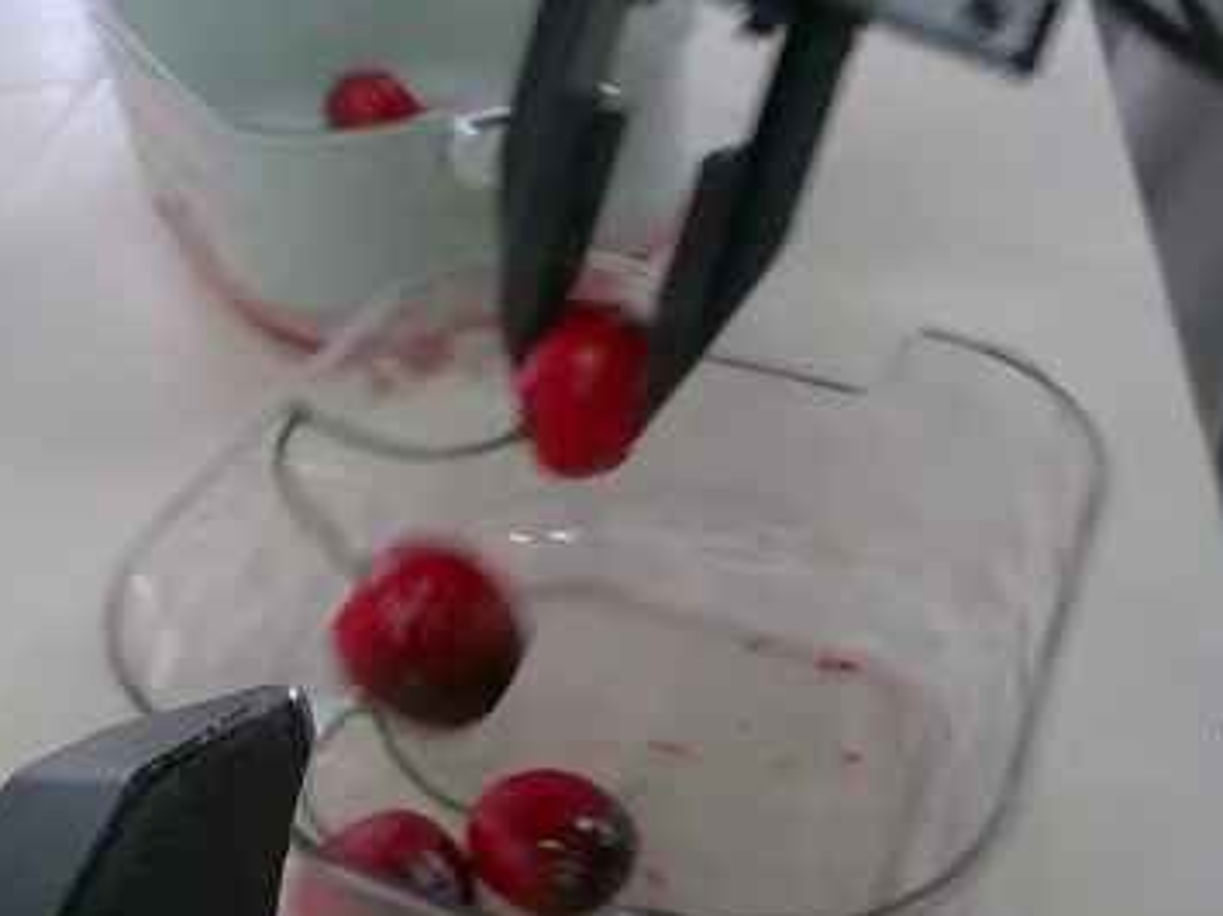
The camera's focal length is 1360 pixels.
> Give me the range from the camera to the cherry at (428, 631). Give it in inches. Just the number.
9.1
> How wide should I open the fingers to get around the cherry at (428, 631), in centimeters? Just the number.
3.2
